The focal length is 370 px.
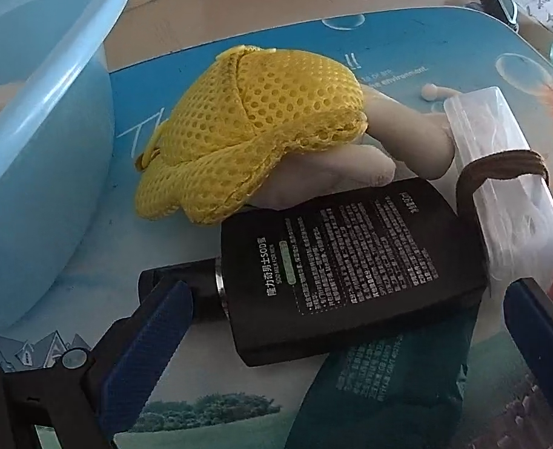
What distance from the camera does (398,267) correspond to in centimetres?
11.5

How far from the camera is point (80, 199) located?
0.140 meters

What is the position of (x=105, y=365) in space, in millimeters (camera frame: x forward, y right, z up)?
(73, -39, -32)

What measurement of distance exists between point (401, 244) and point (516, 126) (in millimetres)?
60

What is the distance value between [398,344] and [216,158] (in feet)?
0.269

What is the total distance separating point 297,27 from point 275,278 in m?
0.194

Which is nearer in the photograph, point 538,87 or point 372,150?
point 372,150

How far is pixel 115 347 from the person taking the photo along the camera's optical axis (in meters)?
0.080

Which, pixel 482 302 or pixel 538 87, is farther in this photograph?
pixel 538 87

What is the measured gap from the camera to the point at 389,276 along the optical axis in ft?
0.372

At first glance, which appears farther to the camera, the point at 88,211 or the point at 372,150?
the point at 88,211

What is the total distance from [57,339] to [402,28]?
0.285 m

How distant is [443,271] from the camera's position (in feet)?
0.362

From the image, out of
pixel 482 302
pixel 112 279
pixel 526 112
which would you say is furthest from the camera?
pixel 526 112

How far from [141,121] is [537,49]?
140.4 cm

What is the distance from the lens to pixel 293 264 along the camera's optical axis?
0.400 feet

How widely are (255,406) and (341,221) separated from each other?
75 millimetres

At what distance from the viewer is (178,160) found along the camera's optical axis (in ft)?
0.388

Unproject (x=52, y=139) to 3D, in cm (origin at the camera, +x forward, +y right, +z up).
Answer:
(10.3, -7.4, 2.4)

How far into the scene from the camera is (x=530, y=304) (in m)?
0.081

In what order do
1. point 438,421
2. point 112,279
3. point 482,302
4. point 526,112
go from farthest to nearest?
1. point 526,112
2. point 112,279
3. point 482,302
4. point 438,421

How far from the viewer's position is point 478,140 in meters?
0.111

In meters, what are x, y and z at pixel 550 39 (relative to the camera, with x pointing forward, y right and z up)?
(0.919, 0.948, 0.637)
